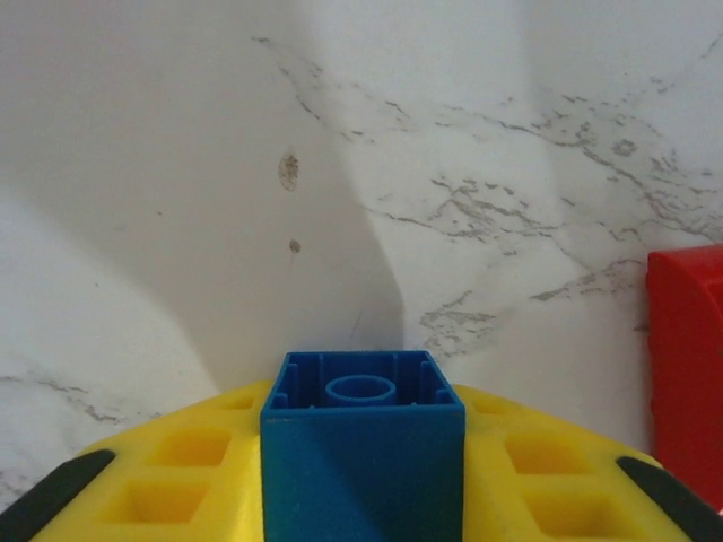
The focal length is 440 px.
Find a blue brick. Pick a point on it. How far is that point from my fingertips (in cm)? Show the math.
Where the fingertips would meet: at (364, 406), depth ≈ 9.5 cm
Blue brick: at (362, 452), depth ≈ 6.9 cm
Ahead = object depth − fingertip depth = 6.9 − 9.5 = -2.6 cm
Right of the fingertips ≈ -0.1 cm
Down from the fingertips ≈ -0.1 cm
Total distance = √(ahead² + right² + down²) = √((-2.6)² + (-0.1)² + (-0.1)²) = 2.6 cm
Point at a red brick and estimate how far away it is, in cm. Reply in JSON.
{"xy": [690, 373], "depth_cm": 9.4}
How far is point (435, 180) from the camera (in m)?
0.099
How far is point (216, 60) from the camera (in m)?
0.091
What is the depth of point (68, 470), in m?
0.060
